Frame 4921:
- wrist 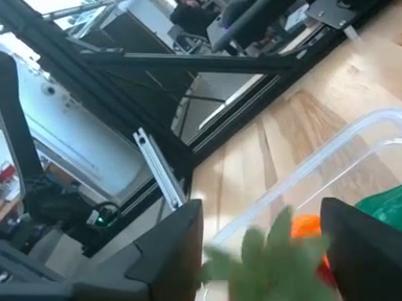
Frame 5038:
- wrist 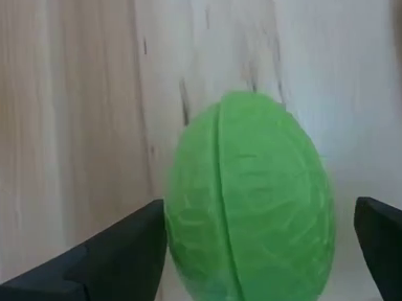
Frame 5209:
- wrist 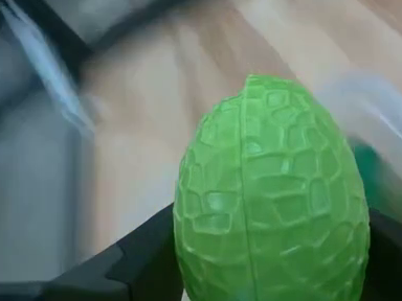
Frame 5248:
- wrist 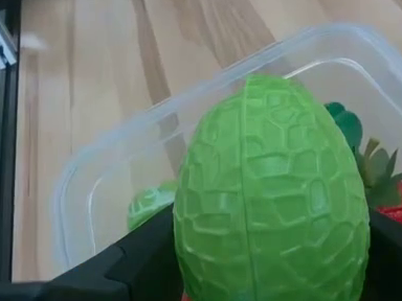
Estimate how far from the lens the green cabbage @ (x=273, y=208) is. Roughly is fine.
The camera is separated from the green cabbage @ (x=273, y=208) by 65 mm.
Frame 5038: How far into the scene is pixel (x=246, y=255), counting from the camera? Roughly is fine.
In camera coordinates, pixel (x=246, y=255) has a depth of 84 mm.
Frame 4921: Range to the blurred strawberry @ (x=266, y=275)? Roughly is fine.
The estimated depth of the blurred strawberry @ (x=266, y=275) from the camera is 97 mm.
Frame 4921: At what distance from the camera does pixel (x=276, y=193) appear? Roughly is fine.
The camera's distance to pixel (x=276, y=193) comes out to 205 mm.
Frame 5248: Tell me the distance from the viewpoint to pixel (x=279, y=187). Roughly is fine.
Seen from the camera, pixel (x=279, y=187) lies at a depth of 66 mm.
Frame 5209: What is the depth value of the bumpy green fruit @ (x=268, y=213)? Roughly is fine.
The bumpy green fruit @ (x=268, y=213) has a depth from the camera of 66 mm.
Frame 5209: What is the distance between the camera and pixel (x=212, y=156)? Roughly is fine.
The range from the camera to pixel (x=212, y=156) is 73 mm.
